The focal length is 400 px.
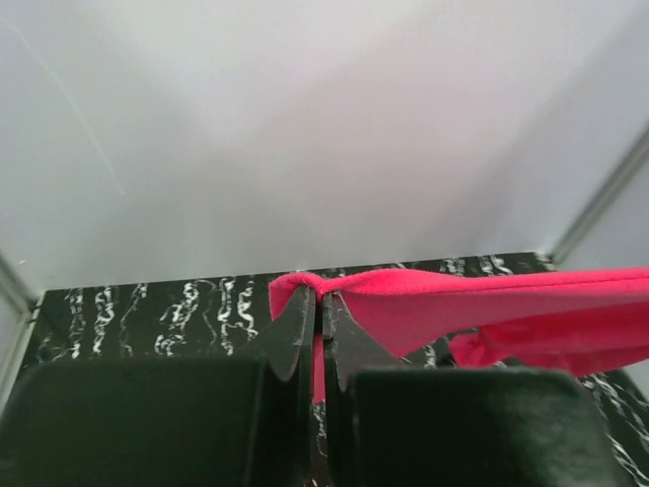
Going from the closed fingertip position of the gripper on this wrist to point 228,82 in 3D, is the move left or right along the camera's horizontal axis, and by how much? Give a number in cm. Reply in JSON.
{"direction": "left", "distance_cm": 13.1}

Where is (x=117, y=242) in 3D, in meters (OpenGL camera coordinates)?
(-0.377, 0.008, -0.709)

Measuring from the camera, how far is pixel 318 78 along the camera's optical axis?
0.560 m

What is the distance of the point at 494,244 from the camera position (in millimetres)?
940

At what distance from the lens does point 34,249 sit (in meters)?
0.681

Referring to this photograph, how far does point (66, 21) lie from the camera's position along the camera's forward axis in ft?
1.483

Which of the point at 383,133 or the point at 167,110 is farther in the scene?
the point at 383,133

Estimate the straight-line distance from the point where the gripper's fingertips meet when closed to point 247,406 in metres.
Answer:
0.113

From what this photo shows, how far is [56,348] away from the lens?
68.0cm

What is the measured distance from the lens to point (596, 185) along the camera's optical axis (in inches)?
33.60

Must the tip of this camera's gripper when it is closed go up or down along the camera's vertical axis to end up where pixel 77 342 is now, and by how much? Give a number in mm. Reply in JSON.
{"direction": "down", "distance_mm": 149}

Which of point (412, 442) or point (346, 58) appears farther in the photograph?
point (346, 58)

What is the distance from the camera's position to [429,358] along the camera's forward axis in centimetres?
74.9

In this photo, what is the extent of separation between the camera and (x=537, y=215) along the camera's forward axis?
892mm

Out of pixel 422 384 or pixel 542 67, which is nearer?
pixel 422 384

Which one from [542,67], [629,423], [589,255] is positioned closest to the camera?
[542,67]

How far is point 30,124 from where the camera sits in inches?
20.76

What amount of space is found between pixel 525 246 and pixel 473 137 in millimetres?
414

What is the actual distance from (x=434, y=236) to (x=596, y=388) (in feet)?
1.382

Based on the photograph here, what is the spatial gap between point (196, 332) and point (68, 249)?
269 millimetres

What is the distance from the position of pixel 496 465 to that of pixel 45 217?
774 mm

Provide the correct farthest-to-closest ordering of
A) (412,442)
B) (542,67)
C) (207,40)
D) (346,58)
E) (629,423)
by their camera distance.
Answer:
(629,423) → (542,67) → (346,58) → (207,40) → (412,442)

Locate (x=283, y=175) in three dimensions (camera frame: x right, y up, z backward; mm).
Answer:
(-72, 122, -670)

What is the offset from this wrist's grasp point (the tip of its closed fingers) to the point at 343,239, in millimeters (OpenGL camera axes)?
(38, 34, -672)

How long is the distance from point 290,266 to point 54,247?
43.5 centimetres

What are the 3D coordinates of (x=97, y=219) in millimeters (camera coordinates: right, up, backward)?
(-386, 47, -663)

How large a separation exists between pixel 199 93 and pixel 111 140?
14.9 cm
